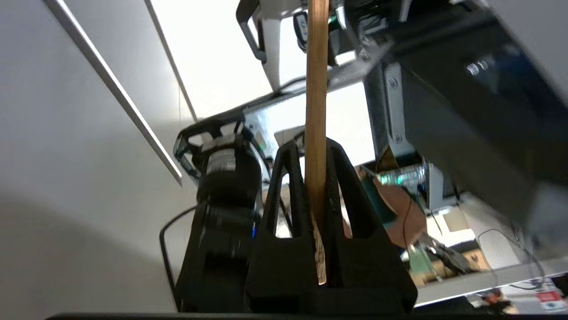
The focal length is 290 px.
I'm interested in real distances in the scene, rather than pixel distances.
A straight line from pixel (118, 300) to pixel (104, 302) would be 3.7 centimeters long.
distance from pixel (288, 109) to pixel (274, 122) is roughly 2.6 centimeters
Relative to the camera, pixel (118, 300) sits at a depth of 36.3 centimeters.
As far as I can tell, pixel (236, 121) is 39.6 centimeters from the camera.
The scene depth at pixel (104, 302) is 32.9 centimeters.
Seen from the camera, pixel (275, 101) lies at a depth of 38.5 centimeters.
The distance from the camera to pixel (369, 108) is 37.3 centimeters.
